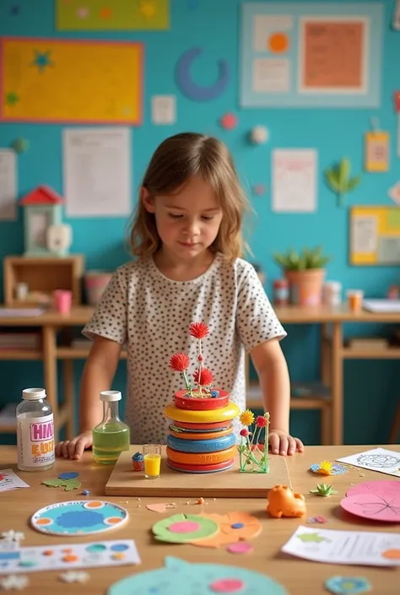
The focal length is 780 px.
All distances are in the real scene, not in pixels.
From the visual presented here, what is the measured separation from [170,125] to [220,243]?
158 centimetres

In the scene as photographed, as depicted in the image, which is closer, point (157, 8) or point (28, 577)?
point (28, 577)

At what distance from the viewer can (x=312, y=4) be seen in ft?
10.4

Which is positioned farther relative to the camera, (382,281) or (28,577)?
(382,281)

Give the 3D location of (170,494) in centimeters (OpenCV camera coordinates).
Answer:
(-5, 30, 120)

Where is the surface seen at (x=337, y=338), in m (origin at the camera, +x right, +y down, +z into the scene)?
(0.51, 0.15, 2.88)

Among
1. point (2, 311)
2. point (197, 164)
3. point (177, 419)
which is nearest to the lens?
point (177, 419)

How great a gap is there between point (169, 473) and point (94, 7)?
2.42 metres

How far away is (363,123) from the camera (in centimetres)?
323

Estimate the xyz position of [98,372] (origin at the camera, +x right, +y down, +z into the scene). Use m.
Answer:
(-0.22, 0.16, 1.65)

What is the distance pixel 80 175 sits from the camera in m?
3.25

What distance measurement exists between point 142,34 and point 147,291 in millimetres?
1785

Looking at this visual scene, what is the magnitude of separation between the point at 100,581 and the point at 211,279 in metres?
0.92

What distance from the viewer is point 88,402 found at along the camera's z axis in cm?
163

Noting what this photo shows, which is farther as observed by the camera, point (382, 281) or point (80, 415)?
point (382, 281)

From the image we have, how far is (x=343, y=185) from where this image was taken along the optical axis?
3.24m

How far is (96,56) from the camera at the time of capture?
318 centimetres

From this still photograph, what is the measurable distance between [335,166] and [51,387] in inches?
57.9

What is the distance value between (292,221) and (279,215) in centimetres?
6

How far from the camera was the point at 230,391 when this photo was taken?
1.75 metres

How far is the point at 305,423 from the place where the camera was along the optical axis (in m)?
3.35

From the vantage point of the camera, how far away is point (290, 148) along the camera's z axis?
3232mm

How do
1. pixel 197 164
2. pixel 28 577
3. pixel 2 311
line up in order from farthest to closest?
pixel 2 311
pixel 197 164
pixel 28 577
